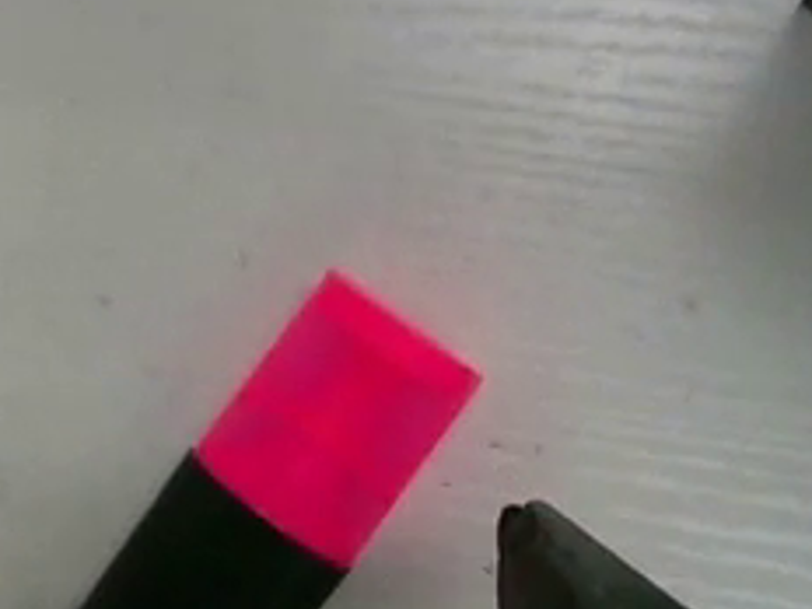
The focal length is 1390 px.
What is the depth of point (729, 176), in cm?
19.2
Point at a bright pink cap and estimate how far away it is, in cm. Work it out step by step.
Position in the image: (351, 400)
Edges: (267, 516), (407, 324)
Apparent size = √((407 − 267)² + (516 − 324)²) = 238 px
Real size ≈ 3.1 cm
Distance from the camera = focal length × real size / apparent size = 1390 × 3.1 / 238 = 18.1 cm
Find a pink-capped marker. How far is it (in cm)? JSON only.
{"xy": [306, 463], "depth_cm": 18.2}
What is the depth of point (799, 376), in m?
0.190
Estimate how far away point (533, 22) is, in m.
0.196
